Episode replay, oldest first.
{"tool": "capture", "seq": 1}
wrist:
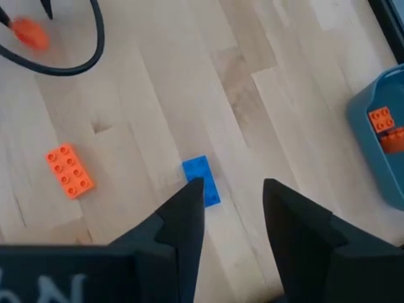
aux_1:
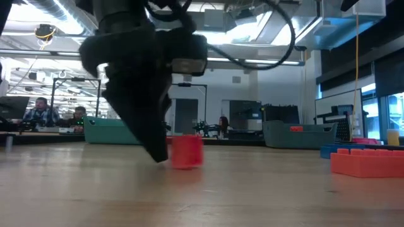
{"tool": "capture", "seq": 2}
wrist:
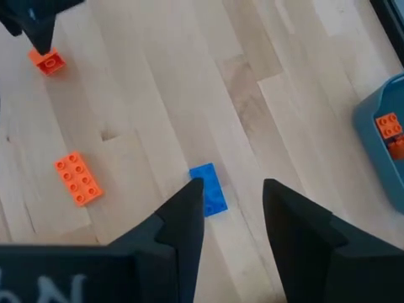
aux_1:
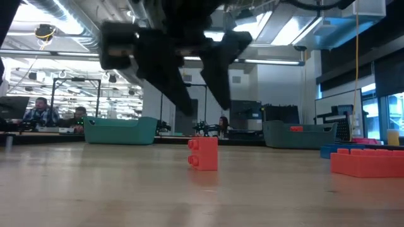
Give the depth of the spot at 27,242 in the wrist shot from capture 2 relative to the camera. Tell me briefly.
Estimated at 0.337 m.
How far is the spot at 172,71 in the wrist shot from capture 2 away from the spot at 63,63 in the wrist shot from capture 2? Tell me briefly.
About 0.150 m.
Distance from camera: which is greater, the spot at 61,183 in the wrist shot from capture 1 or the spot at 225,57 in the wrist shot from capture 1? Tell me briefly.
The spot at 225,57 in the wrist shot from capture 1 sits farther back.
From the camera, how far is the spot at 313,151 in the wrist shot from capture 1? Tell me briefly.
I'd estimate 0.399 m.
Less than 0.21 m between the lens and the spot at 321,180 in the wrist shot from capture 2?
No
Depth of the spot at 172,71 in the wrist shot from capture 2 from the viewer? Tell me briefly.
0.396 m or so.
